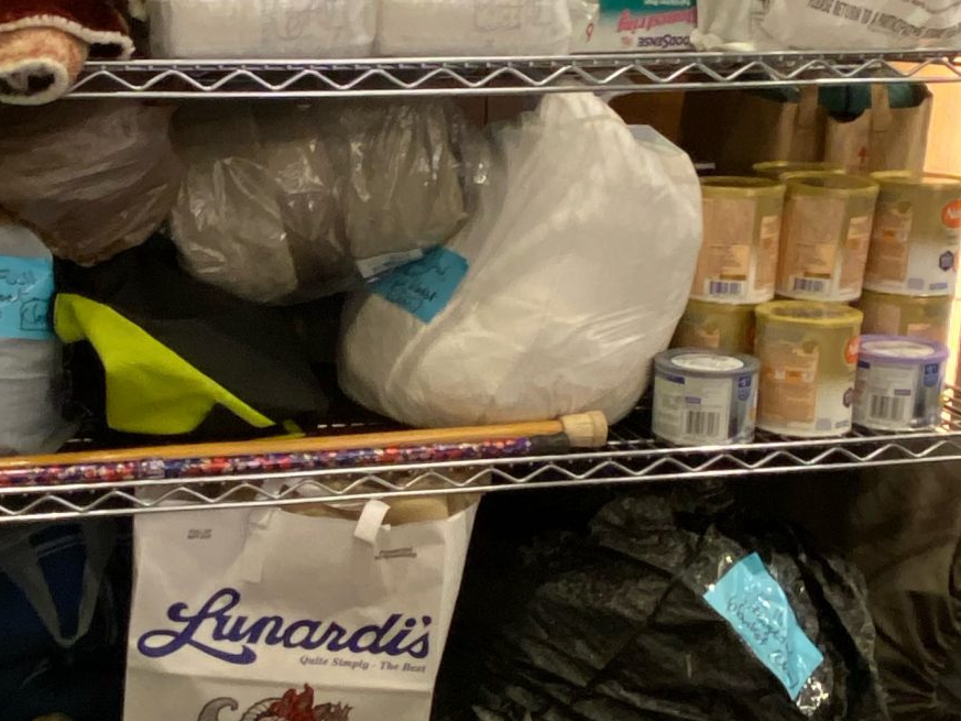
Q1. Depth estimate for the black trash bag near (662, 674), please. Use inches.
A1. From where the picture was taken, the black trash bag near (662, 674) is about 57.9 in away.

